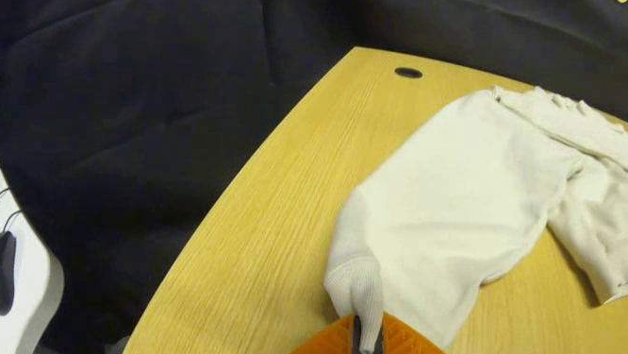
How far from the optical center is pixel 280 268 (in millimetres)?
207

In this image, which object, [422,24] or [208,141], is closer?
[422,24]

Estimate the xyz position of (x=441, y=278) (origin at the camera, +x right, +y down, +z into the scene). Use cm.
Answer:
(8.5, 8.0, 18.2)

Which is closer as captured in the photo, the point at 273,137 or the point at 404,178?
the point at 404,178

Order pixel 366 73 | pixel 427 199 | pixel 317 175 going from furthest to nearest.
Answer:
pixel 366 73 → pixel 317 175 → pixel 427 199

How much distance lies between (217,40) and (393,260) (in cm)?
62.0

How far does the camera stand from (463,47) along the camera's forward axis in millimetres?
574

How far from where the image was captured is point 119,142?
55.3 cm

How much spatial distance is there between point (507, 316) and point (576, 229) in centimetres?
12.8

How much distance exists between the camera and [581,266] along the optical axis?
176 mm

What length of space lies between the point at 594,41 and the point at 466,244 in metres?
0.70

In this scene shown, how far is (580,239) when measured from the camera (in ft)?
0.62

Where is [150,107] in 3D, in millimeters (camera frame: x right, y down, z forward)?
(-359, -171, 567)

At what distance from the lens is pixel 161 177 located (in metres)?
0.67

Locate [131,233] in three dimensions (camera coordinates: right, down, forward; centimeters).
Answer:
(-49.2, 15.5, 68.2)

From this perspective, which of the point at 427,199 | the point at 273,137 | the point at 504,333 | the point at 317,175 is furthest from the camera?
the point at 273,137

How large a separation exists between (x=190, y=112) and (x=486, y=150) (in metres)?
0.60

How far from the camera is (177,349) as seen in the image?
0.506ft

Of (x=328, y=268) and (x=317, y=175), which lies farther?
(x=317, y=175)

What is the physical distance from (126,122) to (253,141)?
0.35 m

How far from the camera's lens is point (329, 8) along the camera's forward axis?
0.61 meters

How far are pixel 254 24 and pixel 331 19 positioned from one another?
7.19 inches

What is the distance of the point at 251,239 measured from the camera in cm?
22.9
